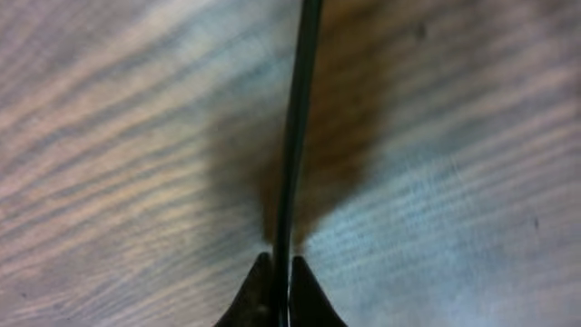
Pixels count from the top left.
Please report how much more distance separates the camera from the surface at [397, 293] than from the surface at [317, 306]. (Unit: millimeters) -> 46 mm
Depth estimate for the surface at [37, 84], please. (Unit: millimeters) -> 87 mm
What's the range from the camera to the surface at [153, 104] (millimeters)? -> 86 mm
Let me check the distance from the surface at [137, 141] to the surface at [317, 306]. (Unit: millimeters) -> 71 mm
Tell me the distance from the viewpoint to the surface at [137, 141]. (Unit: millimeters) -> 92 mm
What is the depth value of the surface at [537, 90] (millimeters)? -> 74 mm
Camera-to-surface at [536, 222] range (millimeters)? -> 90 mm
